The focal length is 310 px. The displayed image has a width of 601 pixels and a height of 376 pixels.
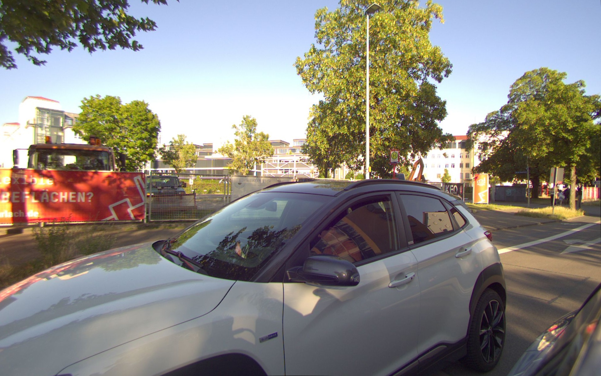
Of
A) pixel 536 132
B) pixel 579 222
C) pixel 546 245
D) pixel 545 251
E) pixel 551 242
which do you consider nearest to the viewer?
pixel 545 251

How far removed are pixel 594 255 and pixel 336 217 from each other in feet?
24.8

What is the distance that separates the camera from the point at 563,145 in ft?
70.7

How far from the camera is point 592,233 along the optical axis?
11249mm

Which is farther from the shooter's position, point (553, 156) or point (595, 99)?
point (553, 156)

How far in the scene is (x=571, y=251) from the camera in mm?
7763

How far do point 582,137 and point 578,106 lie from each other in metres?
2.45

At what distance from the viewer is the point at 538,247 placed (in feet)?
27.2

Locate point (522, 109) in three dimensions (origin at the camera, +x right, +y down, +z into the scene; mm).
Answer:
(15497, -4932, 21286)

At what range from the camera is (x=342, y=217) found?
148 inches

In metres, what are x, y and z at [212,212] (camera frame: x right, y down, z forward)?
(-0.74, 0.24, 2.74)

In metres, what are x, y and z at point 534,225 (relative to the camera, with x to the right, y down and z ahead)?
(10.77, 1.78, 14.04)

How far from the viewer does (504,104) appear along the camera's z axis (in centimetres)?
3926

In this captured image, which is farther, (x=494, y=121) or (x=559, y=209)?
(x=494, y=121)

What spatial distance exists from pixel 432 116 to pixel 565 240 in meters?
7.50

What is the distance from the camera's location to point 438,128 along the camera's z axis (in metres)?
16.5

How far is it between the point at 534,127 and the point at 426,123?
36.7 ft

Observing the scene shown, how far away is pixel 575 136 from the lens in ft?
66.0

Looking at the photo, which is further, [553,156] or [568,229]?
[553,156]

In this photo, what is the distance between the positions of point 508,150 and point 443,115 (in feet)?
92.9

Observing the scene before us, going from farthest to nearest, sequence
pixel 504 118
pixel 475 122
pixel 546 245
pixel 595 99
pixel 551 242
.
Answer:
pixel 475 122
pixel 504 118
pixel 595 99
pixel 551 242
pixel 546 245

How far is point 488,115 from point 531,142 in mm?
19454

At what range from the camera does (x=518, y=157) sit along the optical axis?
33974 mm
